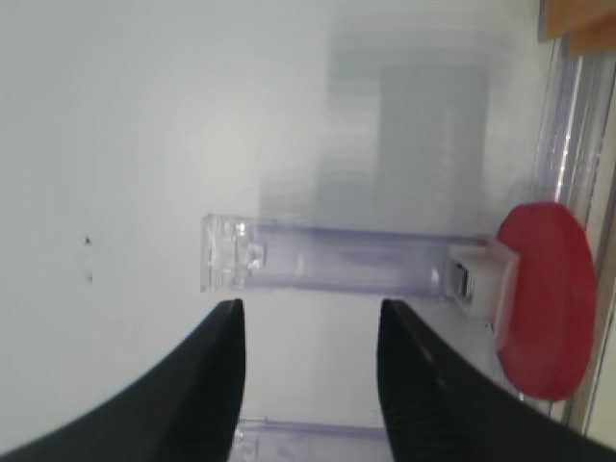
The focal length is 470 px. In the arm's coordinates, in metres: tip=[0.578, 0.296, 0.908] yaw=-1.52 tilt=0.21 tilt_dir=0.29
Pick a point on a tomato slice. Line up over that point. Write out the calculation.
Tomato slice: at (544, 299)
Going straight down, the gripper lands at: (321, 222)
Gap right in the picture ≈ 0.085 m
Gap up in the picture ≈ -0.016 m
Picture right, in the arm's axes = (cos(yaw), sin(yaw)) = (cos(-1.52), sin(-1.52)) = (0.051, -0.999)
Picture up, in the arm's axes = (-sin(yaw), cos(yaw)) = (0.999, 0.051)
Move = gap right × picture right + gap up × picture up = 0.085 × (0.051, -0.999) + (-0.016) × (0.999, 0.051) = (-0.012, -0.086) m
Goal = tip + move = (0.578, 0.296) + (-0.012, -0.086) = (0.566, 0.210) m
Distance to move = √((-0.012)² + (-0.086)²) = 0.087 m
Lined up before moving (within 0.02 m)? 0.087 ≥ 0.02, so no
